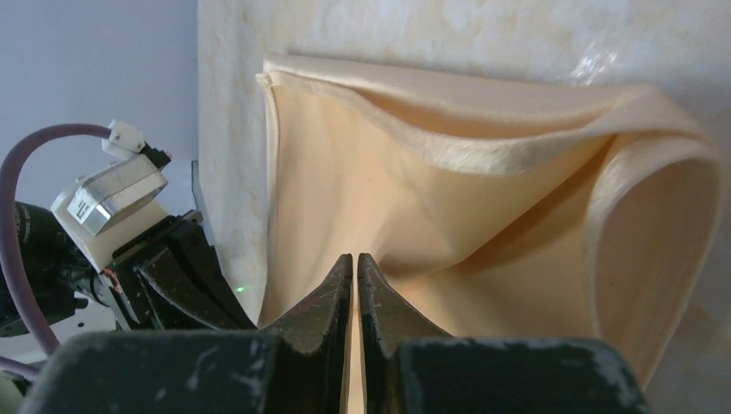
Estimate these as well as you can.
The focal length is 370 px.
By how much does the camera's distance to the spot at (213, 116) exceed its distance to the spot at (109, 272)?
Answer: about 0.298 m
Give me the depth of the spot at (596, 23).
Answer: about 0.086 m
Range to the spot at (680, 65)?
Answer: about 0.073 m
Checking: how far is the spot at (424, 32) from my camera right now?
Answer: about 0.135 m
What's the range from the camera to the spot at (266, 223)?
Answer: about 0.315 m
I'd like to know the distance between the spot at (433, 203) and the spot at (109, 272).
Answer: about 0.210 m
